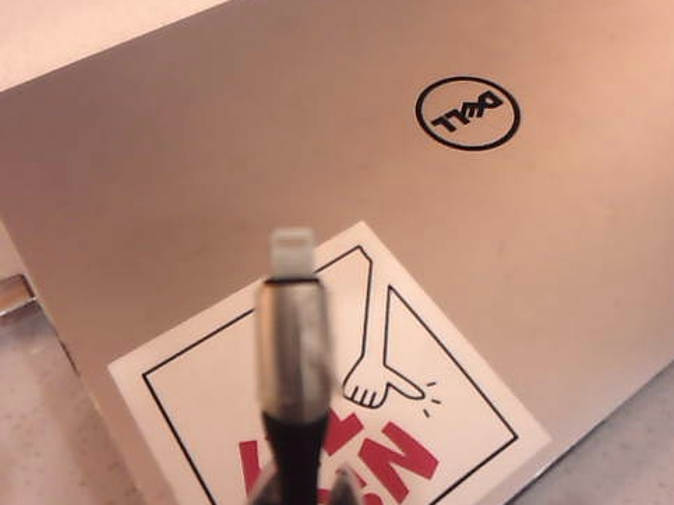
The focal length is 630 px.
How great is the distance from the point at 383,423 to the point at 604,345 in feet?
0.233

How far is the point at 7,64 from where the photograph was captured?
29.4 centimetres

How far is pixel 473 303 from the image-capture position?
0.643 ft

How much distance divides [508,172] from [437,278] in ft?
0.174

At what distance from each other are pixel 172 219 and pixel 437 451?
4.52 inches

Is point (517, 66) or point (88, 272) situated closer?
point (88, 272)

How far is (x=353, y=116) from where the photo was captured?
24.3cm

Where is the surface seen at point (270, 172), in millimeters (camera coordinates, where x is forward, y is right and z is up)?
(228, -24, 29)

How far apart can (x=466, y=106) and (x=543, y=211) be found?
0.056m

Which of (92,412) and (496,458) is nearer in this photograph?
(496,458)

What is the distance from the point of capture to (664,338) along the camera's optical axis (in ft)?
0.617

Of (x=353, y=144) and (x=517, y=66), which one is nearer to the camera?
(x=353, y=144)

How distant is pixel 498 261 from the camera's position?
0.204m

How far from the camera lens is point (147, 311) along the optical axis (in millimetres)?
198

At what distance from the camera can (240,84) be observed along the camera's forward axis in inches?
10.00

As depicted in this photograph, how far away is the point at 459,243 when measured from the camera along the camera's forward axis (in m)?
0.209

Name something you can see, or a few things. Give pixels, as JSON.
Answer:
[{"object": "charging cable", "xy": [293, 366]}]

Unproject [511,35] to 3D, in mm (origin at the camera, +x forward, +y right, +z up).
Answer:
(268, 75, 93)
